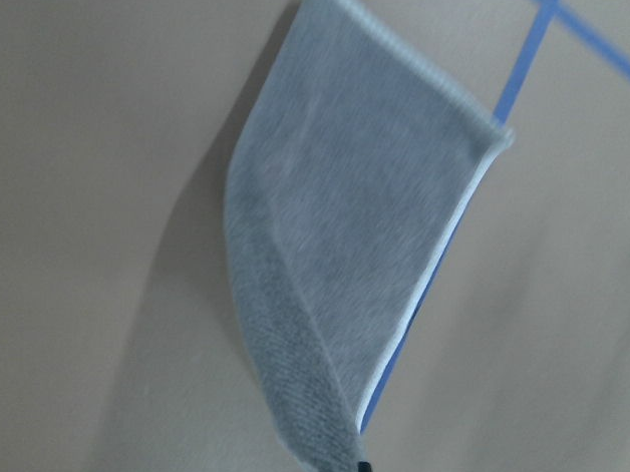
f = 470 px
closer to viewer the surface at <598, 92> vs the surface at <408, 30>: surface at <408, 30>
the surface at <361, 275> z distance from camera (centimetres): 24.1
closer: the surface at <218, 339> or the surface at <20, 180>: surface at <20, 180>
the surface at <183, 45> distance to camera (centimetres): 20.2
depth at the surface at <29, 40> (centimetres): 18.5
